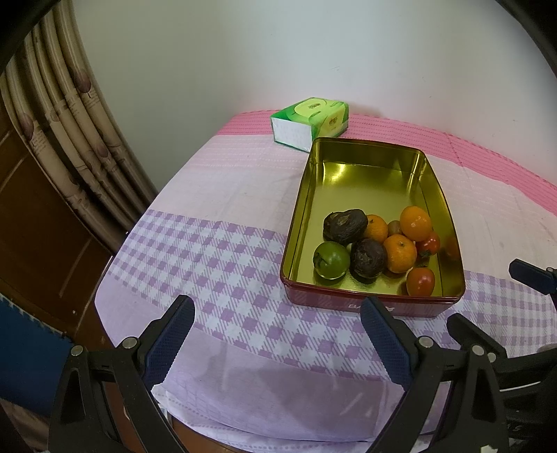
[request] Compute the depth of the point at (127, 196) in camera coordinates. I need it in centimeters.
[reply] 88.0 cm or so.
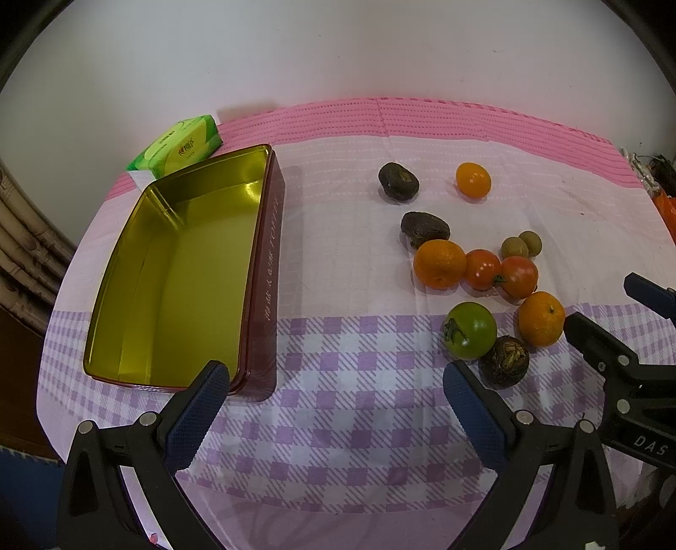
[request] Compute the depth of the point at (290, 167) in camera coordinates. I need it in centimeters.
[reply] 28.4 cm or so.
